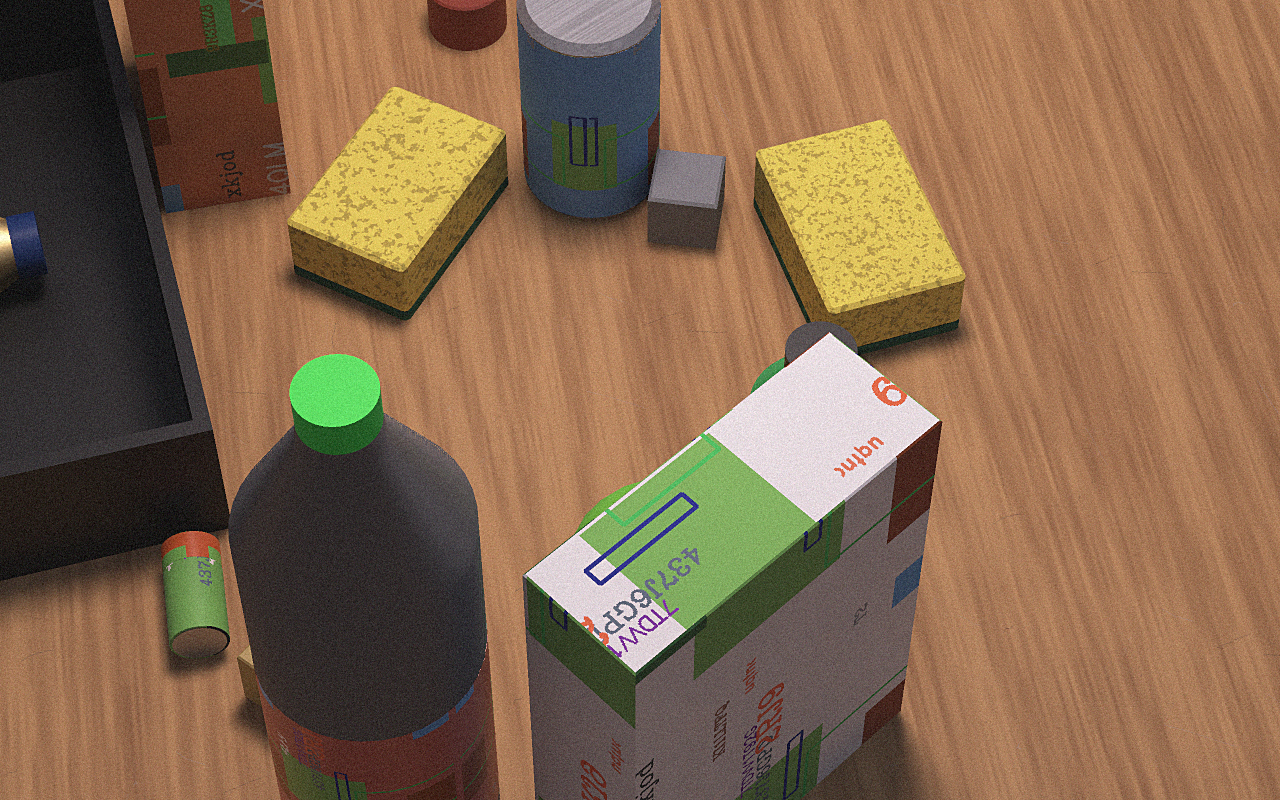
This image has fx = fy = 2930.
> What is the distance between the battery seen at (194, 595) and the sponge seen at (858, 236), measured point to point?
Options: 22 cm | 35 cm
35 cm
> How far off is the bottle seen at (365, 602) from whoever took this picture?
Options: 48 cm | 100 cm
100 cm
> Where along the depth axis is the battery seen at (194, 595), counting from the camera?
Options: 268 cm | 126 cm | 59 cm | 28 cm
126 cm
> Depth estimate for the block seen at (686, 199), please.
Options: 138 cm | 87 cm | 55 cm
138 cm
> the spot at (106, 324) further than 200 cm from cam
Options: No | Yes
No
> Estimate the camera's range to the sponge seen at (858, 236).
Options: 136 cm | 85 cm
136 cm
> Distance of the block seen at (686, 199) relative to the spot at (130, 138)?
Options: 56 cm | 12 cm | 26 cm
26 cm
